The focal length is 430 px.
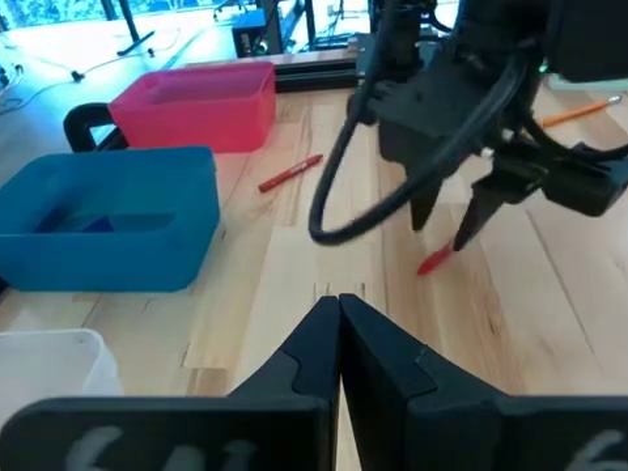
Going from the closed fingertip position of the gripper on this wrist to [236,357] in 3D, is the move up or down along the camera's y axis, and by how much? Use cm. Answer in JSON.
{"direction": "down", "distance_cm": 6.1}

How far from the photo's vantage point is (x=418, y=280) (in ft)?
1.05

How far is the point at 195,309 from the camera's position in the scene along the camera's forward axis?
0.32 metres

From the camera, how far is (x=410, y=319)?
29.2 cm

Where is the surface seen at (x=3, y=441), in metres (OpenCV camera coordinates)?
(-0.027, 0.018, 0.035)

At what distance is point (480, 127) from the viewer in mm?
208

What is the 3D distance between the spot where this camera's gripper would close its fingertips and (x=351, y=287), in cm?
21.2

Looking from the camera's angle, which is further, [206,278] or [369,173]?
[369,173]

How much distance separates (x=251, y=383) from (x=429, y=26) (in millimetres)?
668

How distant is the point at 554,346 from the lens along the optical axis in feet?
0.88

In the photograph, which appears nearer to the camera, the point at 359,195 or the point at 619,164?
the point at 619,164

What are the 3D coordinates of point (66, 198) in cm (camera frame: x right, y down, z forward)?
(-25.1, -3.8, 41.6)

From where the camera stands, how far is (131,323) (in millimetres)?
310

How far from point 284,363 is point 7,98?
155.92 inches

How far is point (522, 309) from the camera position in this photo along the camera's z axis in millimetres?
290

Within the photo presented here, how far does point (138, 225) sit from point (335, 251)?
200mm

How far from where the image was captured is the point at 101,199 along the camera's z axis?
1.372 ft

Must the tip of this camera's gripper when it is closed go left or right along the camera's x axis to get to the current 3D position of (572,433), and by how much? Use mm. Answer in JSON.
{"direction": "right", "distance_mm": 16}

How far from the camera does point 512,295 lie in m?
0.30

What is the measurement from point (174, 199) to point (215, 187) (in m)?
0.06

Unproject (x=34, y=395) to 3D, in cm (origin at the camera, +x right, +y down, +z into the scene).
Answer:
(-17.5, 10.1, 25.5)

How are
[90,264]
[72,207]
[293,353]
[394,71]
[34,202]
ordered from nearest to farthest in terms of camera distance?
1. [293,353]
2. [90,264]
3. [34,202]
4. [72,207]
5. [394,71]

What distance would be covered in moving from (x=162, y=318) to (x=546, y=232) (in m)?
0.31

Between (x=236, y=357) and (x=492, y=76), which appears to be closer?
(x=492, y=76)

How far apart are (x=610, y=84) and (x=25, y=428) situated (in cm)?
65.9

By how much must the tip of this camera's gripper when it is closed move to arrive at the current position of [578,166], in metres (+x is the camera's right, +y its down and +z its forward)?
(0.136, -0.057, 0.122)

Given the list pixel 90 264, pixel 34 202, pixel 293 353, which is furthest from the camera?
pixel 34 202
